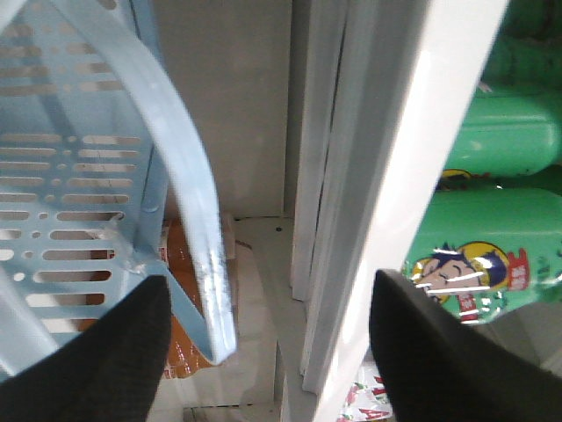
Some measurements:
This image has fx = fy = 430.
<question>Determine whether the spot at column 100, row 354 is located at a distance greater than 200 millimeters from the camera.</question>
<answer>no</answer>
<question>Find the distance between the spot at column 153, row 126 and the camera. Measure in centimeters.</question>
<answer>12.9 centimeters</answer>
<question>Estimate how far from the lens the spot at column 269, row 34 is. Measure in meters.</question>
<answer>0.498 meters</answer>
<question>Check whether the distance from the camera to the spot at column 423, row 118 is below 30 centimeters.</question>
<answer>yes</answer>
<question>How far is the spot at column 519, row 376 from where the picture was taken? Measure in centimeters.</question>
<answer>6.9 centimeters</answer>
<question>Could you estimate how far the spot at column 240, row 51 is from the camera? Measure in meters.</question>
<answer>0.521 meters</answer>
